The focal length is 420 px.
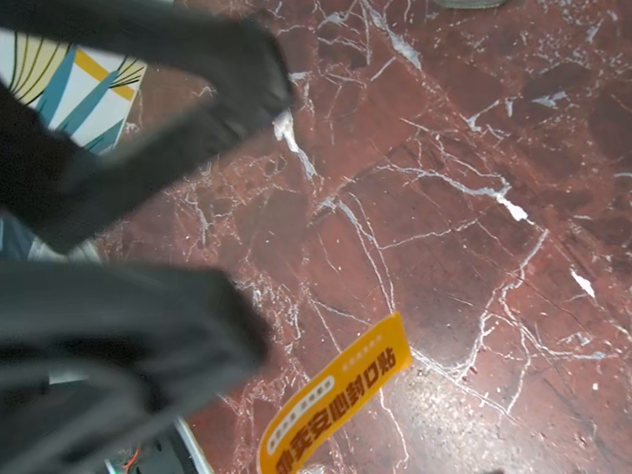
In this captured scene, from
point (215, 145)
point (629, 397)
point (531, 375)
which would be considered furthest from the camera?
point (531, 375)

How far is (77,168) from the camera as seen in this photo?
118 millimetres

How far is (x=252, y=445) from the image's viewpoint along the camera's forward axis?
1.098 feet

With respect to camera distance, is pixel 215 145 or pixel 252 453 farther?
pixel 252 453

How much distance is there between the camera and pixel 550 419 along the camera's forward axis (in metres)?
0.186

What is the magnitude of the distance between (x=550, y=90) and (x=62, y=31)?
0.212 metres

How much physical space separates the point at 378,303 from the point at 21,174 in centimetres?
19.6

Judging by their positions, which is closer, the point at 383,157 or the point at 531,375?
the point at 531,375

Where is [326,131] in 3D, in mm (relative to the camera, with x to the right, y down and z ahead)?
(11, -71, 321)

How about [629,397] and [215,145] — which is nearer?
[215,145]

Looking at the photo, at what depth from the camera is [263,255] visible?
352 millimetres

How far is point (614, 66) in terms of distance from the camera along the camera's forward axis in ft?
0.620

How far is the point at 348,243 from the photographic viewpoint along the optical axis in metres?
0.293

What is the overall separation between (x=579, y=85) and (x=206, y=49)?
196 mm

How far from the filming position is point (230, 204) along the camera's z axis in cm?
38.9

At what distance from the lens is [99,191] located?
0.114 m

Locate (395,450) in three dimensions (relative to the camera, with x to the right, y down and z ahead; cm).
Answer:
(5.0, 12.4, 24.7)

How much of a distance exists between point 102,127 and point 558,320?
595 millimetres

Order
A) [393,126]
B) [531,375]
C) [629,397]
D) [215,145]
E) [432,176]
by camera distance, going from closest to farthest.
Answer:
[215,145] → [629,397] → [531,375] → [432,176] → [393,126]

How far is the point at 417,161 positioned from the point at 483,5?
0.091 m

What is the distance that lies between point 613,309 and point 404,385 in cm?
12.7

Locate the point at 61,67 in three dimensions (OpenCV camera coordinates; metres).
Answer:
(-0.271, -0.171, 0.562)

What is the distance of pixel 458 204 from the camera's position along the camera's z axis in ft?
0.785
